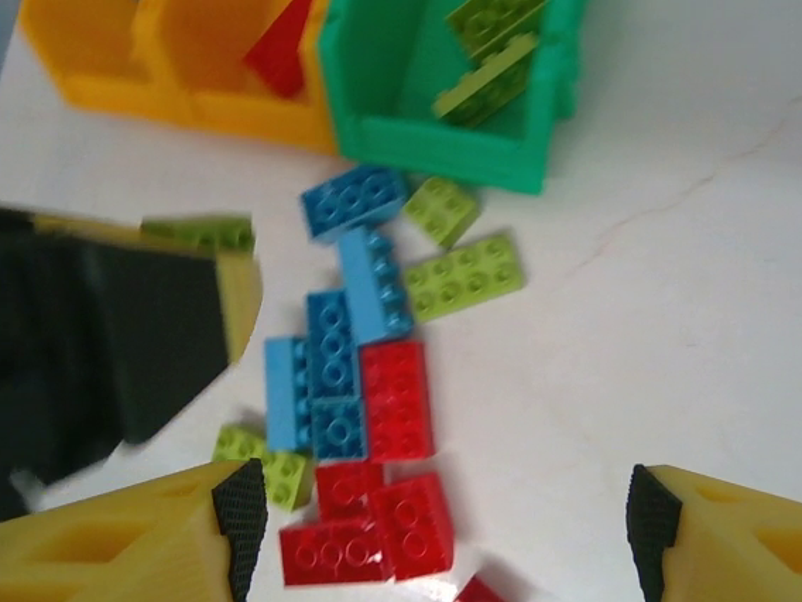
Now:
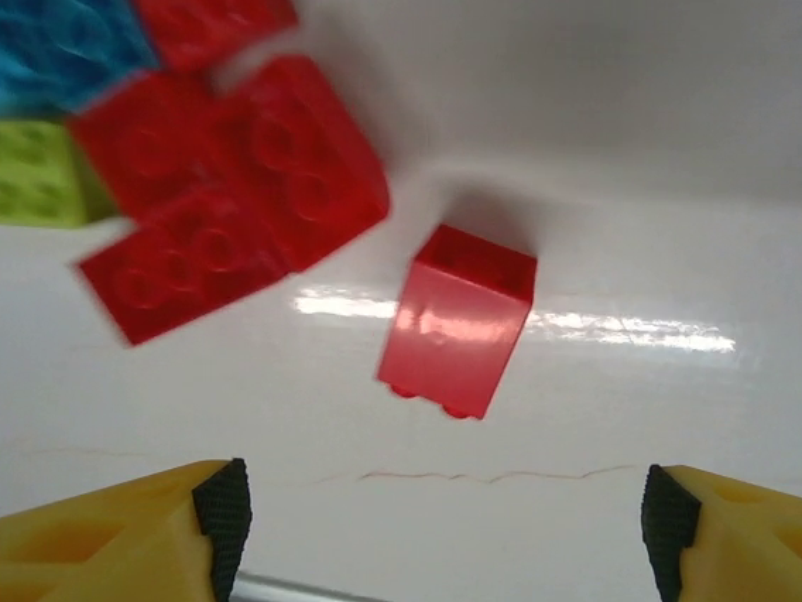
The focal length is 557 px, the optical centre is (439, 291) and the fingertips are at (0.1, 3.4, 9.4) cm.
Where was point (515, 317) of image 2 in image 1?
out of view
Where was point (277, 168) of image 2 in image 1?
[403, 525]
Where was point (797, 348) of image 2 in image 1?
out of view
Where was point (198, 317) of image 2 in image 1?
[329, 583]
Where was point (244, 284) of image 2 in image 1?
[363, 575]
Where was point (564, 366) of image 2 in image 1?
out of view
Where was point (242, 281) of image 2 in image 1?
[362, 573]
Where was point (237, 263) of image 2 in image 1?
[365, 562]
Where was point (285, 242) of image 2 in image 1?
[394, 563]
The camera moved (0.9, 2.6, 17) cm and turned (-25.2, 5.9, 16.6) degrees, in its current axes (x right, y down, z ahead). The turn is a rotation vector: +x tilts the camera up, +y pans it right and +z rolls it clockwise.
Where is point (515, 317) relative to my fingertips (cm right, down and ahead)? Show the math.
Match in image 1: out of view, so can't triangulate
Depth by eye ≈ 13.6 cm
Right of the camera = (x - centre x) × depth / focal length = (515 - 439) × 13.6 / 557 = 1.9 cm
Down from the camera = (y - centre y) × depth / focal length = (317 - 291) × 13.6 / 557 = 0.6 cm
Offset = (right, down, depth) - fingertips = (1.9, 0.6, 13.6) - (0.1, 3.4, 9.4) = (1.8, -2.8, 4.2) cm
Would closing now pinch that exact spot? no
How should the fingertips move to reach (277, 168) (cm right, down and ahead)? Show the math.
Match in image 1: (403, 525)
Lens distortion: small
With the camera's turn undone = (403, 525) rotated by (25.2, -5.9, -16.6) degrees = (380, 280)
Disparity in y = 280 - 168 = 112 px
Pixels from centre = 280 - 291 = -11 px
Depth = (focal length × move down - pixels from centre × move ahead) / disparity = (557 × 2.6 - (-11) × 17) / 112 = (1448.2 - (-187)) / 112 = 1635.2 / 112 = 14.6 cm
Right of the camera = (x - centre x) × depth / focal length = (277 - 439) × 14.6 / 557 = -4.2 cm
Down from the camera = (y - centre y) × depth / focal length = (168 - 291) × 14.6 / 557 = -3.2 cm
Offset = (right, down, depth) - fingertips = (-4.2, -3.2, 14.6) - (0.1, 3.4, 9.4) = (-4.3, -6.6, 5.2) cm
Would closing now pinch that exact spot? no
